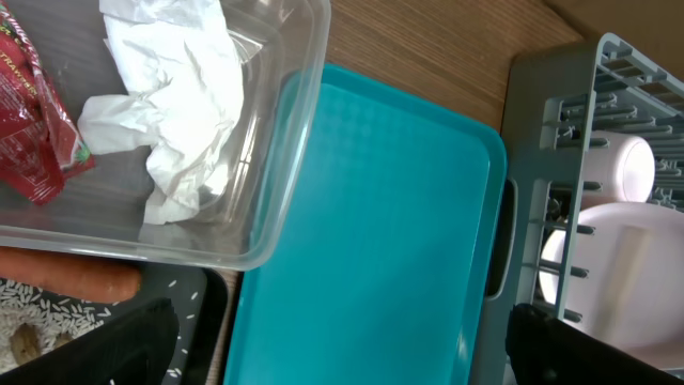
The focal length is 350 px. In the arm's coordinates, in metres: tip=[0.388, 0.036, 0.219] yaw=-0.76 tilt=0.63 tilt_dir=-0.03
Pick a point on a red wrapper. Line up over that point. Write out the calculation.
Red wrapper: pixel (44, 150)
Where the gripper would land: (215, 219)
Error right in the picture ~ -0.105 m
Error up in the picture ~ 0.053 m
Picture right, in the arm's axes = (cos(yaw), sin(yaw)) = (cos(-0.76), sin(-0.76)) = (0.725, -0.689)
Picture up, in the arm's axes = (-sin(yaw), cos(yaw)) = (0.689, 0.725)
Move = error right * picture right + error up * picture up = -0.105 * (0.725, -0.689) + 0.053 * (0.689, 0.725) = (-0.040, 0.111) m
New position = tip + move = (0.388, 0.036) + (-0.040, 0.111) = (0.348, 0.147) m
Length of the move = sqrt((-0.040)**2 + 0.111**2) = 0.118 m
Lined up to begin with (within 0.02 m)? 0.118 >= 0.02, so no
